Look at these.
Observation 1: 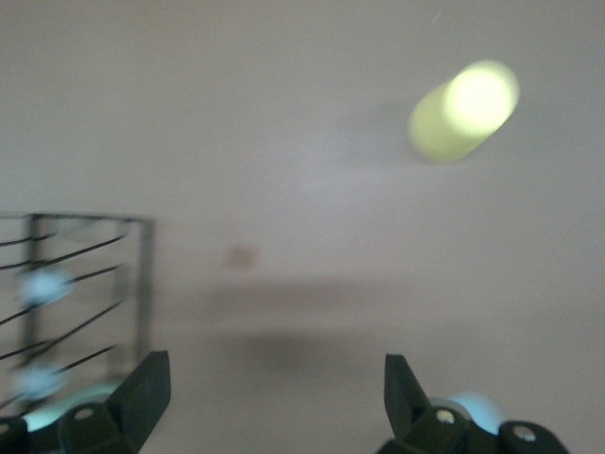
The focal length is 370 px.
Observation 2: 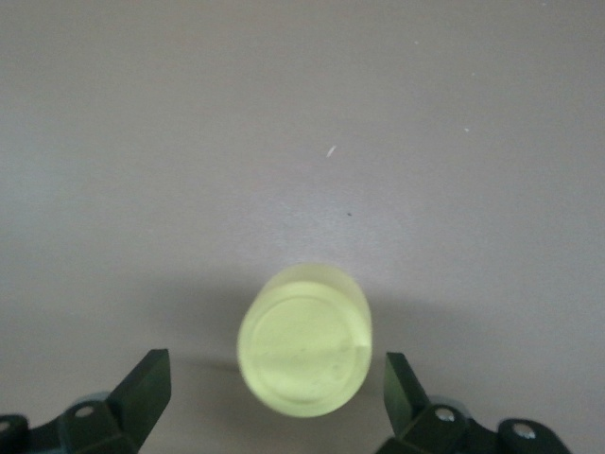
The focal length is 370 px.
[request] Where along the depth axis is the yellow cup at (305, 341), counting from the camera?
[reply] 14.9 cm.
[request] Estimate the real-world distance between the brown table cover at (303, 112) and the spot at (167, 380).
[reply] 18.1 cm.
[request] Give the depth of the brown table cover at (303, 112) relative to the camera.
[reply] 24.9 cm.
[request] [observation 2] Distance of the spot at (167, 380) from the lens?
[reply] 14.8 cm.
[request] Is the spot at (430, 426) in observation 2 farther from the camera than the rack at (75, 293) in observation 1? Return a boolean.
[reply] False
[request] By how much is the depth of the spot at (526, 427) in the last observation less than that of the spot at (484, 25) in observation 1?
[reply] 28.3 cm.
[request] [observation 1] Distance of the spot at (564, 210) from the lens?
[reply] 38.1 cm.
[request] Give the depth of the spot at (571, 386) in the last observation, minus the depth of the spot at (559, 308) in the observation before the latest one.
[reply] -16.3 cm.
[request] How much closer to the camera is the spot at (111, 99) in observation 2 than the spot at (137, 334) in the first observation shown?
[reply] 14.2 cm.
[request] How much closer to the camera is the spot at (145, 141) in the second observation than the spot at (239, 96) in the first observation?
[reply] 13.8 cm.
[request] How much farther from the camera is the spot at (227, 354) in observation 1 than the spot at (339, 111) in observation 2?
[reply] 14.9 cm.
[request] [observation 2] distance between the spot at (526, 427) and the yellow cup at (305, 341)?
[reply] 7.9 cm.
